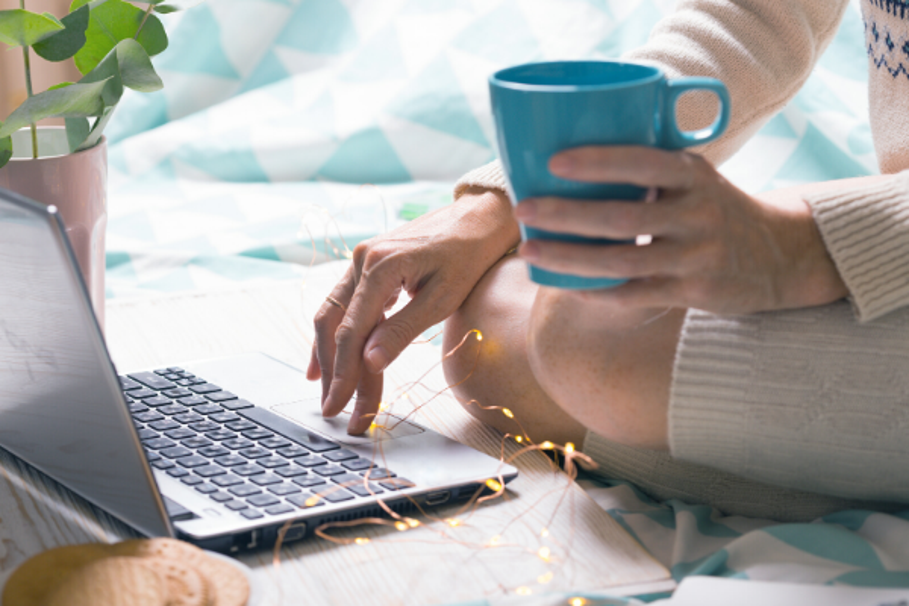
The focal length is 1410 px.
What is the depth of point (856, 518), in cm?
73.1
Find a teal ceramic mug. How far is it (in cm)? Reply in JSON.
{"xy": [587, 121], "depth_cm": 59.9}
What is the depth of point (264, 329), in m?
1.04
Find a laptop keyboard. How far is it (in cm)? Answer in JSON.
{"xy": [241, 449], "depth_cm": 75.1}
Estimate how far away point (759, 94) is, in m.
0.94
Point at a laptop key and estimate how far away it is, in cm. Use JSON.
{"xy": [288, 429], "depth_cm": 77.8}
